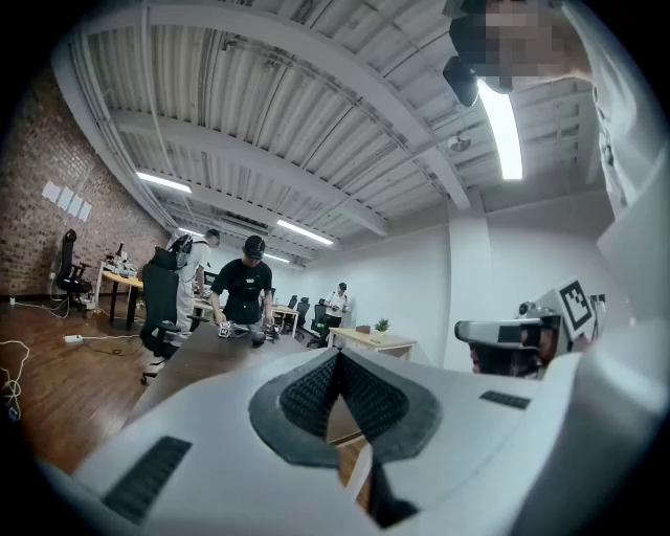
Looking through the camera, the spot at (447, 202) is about 203.8 centimetres away.
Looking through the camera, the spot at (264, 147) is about 177.9 centimetres away.
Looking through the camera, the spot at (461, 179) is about 157.8 centimetres away.
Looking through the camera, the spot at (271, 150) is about 182.8 centimetres away.
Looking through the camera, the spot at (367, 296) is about 319.7 centimetres away.
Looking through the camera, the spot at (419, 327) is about 220.5 centimetres away.
